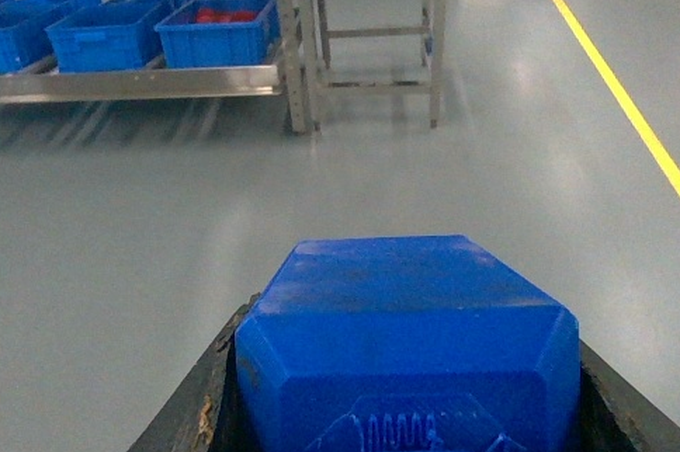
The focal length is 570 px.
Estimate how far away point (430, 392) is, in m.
0.065
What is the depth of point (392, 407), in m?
0.065
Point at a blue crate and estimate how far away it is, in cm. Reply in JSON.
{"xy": [194, 44], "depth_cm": 188.5}
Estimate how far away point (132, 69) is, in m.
1.964
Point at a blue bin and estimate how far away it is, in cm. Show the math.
Location: (396, 346)
Endpoints: (239, 378), (579, 382)
Size in the image = sqrt((579 - 239)^2 + (382 - 378)^2) = 340 px
True size: about 4.3 cm
Depth = focal length * true size / size in the image = 570 * 4.3 / 340 = 7.2 cm
